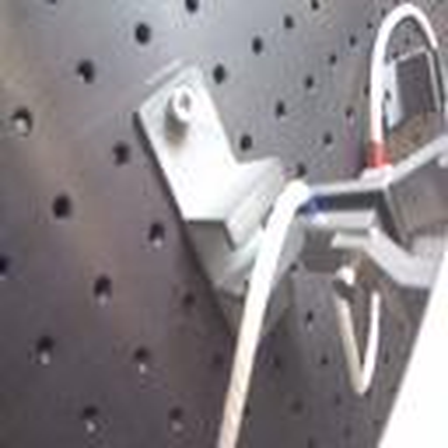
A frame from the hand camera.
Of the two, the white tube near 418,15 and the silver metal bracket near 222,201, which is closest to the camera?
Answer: The silver metal bracket is closest.
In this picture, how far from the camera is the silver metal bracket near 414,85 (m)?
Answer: Around 0.219 m.
